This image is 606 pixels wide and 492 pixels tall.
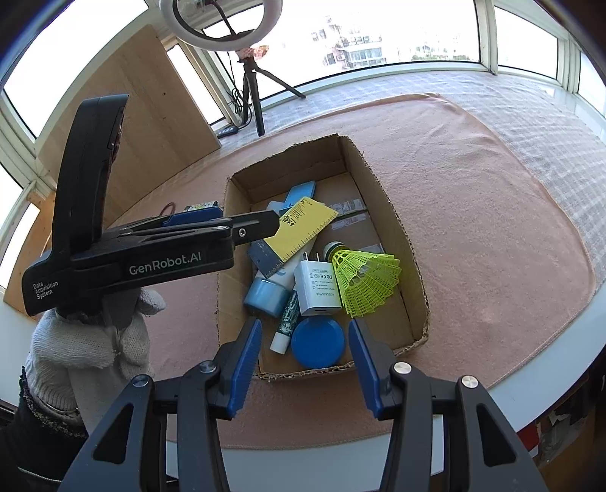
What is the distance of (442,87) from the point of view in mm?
387

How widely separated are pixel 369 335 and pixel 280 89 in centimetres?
68.3

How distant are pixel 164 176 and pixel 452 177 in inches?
25.58

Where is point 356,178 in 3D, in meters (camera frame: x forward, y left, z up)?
(0.277, -0.067, 0.107)

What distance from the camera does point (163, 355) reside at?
0.270 m

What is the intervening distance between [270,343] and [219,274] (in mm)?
87

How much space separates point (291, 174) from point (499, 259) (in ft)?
0.938

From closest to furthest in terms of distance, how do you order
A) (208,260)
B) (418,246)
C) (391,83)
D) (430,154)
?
(208,260) → (418,246) → (430,154) → (391,83)

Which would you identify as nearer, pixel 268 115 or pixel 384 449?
pixel 384 449

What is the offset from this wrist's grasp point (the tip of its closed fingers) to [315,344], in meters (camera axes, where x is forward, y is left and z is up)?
(0.069, -0.009, -0.036)

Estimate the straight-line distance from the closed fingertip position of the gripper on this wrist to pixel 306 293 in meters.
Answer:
0.071

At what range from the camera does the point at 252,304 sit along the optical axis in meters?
0.223

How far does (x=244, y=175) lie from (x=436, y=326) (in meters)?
0.295

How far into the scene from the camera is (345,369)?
14.4 centimetres

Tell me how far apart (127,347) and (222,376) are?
0.095 metres

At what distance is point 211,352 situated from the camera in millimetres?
250

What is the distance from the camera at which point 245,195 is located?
1.062 feet

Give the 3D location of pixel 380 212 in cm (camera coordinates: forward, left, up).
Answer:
(22.2, -7.7, 5.0)

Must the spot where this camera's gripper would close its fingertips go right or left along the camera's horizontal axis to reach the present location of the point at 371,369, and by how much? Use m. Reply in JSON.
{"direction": "right", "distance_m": 0.023}

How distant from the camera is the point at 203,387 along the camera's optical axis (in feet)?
0.211

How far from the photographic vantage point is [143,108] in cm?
36.4

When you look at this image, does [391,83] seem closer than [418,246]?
No

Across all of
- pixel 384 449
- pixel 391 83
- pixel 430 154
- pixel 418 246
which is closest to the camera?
pixel 384 449

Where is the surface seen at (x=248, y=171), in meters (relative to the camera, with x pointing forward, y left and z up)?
(0.294, 0.075, 0.125)

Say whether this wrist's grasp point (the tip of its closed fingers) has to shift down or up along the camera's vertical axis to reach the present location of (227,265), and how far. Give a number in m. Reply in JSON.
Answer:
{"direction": "up", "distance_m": 0.035}

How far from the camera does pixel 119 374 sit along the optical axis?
0.109m

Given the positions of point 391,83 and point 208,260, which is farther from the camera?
point 391,83
